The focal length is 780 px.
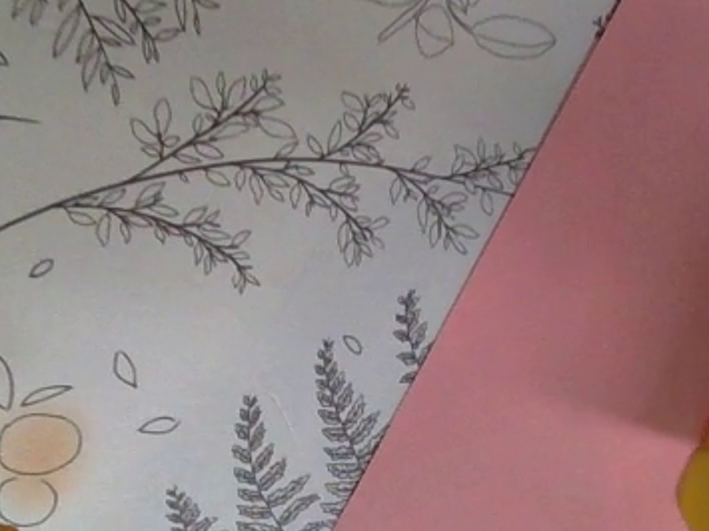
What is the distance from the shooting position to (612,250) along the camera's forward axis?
179 mm

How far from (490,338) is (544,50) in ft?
0.204

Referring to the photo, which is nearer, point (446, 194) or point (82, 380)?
point (82, 380)

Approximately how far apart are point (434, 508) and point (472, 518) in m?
0.011

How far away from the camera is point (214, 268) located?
0.140 meters

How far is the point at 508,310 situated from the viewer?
0.169 m

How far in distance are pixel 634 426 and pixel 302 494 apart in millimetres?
89

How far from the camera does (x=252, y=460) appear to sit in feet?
0.489

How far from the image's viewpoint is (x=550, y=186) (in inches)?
6.61

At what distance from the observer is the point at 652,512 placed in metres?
0.200

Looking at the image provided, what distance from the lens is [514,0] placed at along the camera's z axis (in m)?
0.156

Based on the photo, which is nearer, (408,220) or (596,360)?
(408,220)

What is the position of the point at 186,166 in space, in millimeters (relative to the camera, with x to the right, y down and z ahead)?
(-28, -17, 135)

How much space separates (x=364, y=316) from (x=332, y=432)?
24mm

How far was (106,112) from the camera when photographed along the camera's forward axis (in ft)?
0.420

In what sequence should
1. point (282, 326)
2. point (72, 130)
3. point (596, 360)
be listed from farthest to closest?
1. point (596, 360)
2. point (282, 326)
3. point (72, 130)

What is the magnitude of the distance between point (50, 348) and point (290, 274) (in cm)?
4.3

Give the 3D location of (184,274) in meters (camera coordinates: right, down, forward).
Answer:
(-0.029, 0.002, 0.138)

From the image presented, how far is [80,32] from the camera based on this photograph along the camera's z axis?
0.124 m

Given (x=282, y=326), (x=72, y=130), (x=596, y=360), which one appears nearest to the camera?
(x=72, y=130)

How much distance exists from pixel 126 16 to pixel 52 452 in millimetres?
73

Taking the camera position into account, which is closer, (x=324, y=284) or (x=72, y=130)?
(x=72, y=130)

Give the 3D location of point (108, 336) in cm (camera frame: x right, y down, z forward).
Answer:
(-4.1, 1.2, 13.4)
